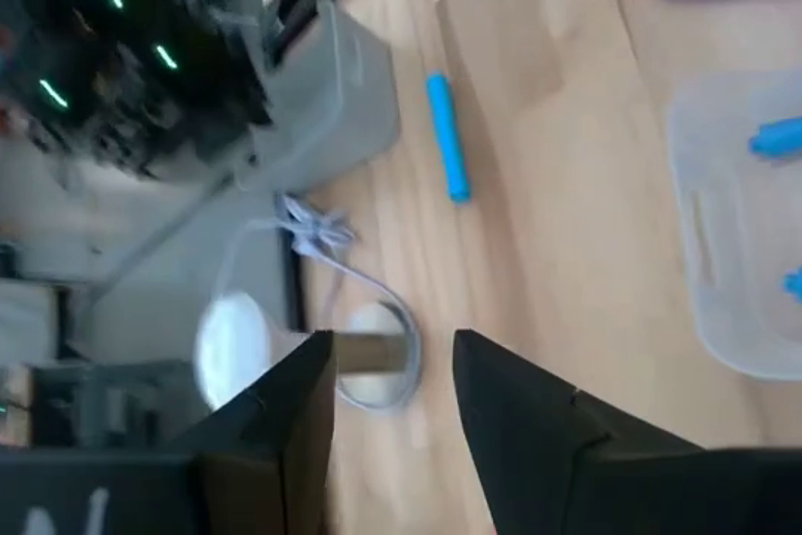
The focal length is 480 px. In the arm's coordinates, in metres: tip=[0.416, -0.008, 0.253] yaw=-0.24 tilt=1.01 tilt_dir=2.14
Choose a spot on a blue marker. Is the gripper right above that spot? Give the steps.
Blue marker: pixel (437, 83)
Going straight down, the gripper lands at: (713, 385)
Offset right in the image ≈ -0.150 m
Offset up in the image ≈ 0.264 m
Image right, in the arm's axes = (cos(yaw), sin(yaw)) = (cos(-0.24), sin(-0.24)) = (0.971, -0.238)
Image up, in the arm's axes = (-sin(yaw), cos(yaw)) = (0.238, 0.971)
Move = offset right * image right + offset up * image up = -0.150 * (0.971, -0.238) + 0.264 * (0.238, 0.971) = (-0.083, 0.292) m
Target = tip + move = (0.416, -0.008) + (-0.083, 0.292) = (0.333, 0.284) m
Length of the move = sqrt((-0.083)^2 + 0.292^2) = 0.304 m
Lined up (within 0.02 m)? 0.304 >= 0.02, so no
